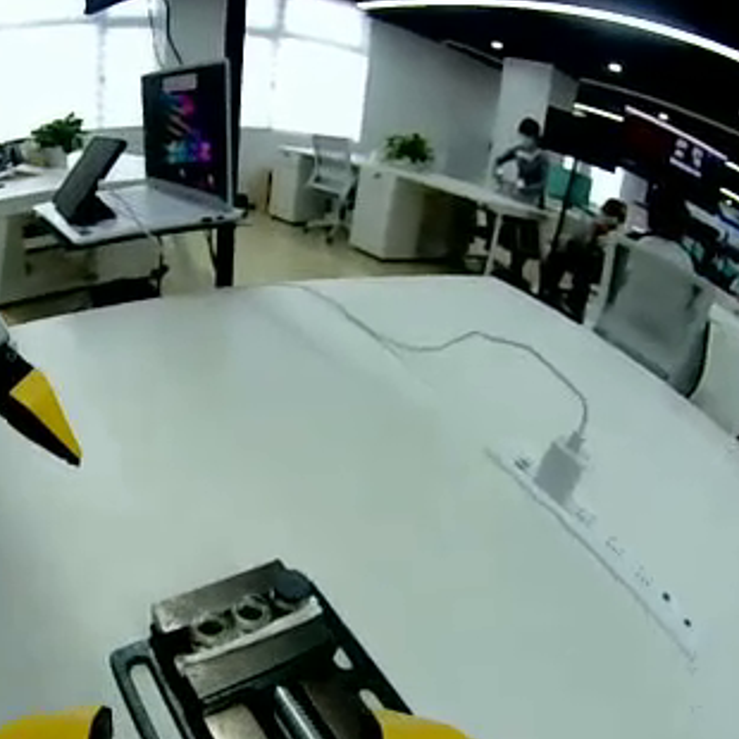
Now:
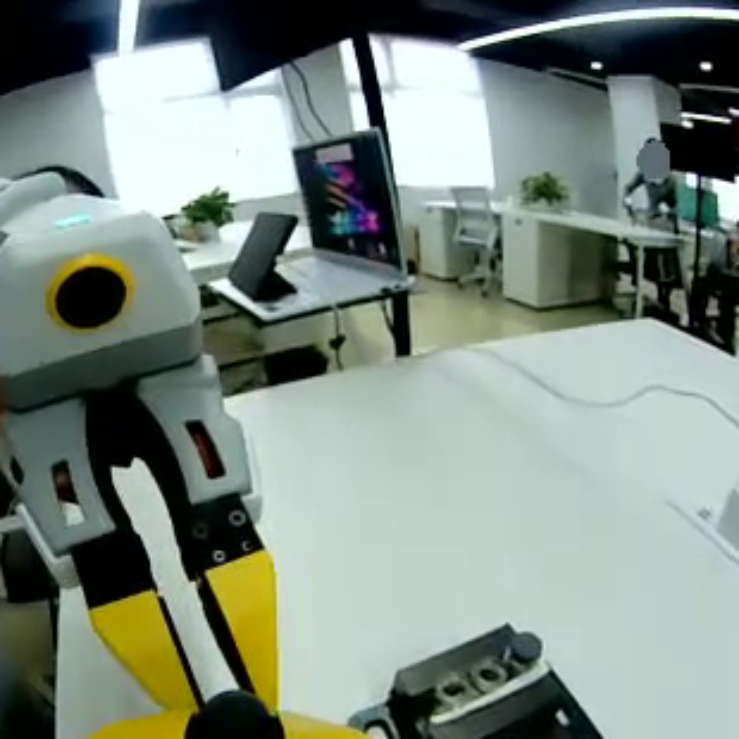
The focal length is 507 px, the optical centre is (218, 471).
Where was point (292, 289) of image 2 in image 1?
[110, 214]
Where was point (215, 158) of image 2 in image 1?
[78, 85]
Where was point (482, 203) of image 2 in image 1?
[343, 154]
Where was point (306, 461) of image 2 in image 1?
[97, 386]
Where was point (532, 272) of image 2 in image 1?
[382, 225]
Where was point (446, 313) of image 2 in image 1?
[287, 255]
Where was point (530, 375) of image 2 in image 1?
[348, 314]
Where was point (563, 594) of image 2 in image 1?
[354, 533]
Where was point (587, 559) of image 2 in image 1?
[384, 498]
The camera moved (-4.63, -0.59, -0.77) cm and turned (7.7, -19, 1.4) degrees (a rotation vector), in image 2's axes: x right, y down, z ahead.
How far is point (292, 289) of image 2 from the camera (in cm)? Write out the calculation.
Match in image 1: (110, 214)
Lens distortion: too large to triangulate
Depth by eye ≈ 74.9 cm
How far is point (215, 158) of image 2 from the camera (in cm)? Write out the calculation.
Match in image 1: (78, 85)
Lens distortion: too large to triangulate
Depth by eye ≈ 372.9 cm
